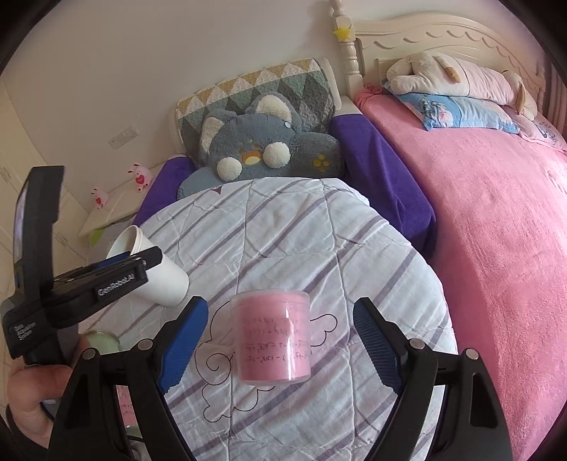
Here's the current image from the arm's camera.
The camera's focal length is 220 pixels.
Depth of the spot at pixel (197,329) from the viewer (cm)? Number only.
9.7

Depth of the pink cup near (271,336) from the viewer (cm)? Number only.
13.8

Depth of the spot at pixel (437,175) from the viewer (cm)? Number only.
43.2

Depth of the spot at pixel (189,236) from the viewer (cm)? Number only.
30.2

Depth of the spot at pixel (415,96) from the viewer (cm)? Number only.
56.6

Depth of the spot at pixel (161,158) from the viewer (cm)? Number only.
112.6

